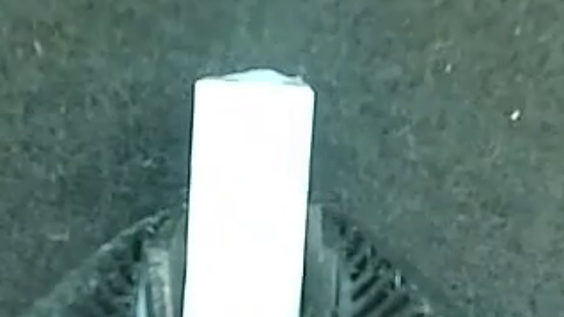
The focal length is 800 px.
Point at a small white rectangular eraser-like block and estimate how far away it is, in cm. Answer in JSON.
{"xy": [247, 284], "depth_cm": 11.8}
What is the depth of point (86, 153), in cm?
13.3
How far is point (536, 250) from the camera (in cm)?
13.6
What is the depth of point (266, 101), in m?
0.11
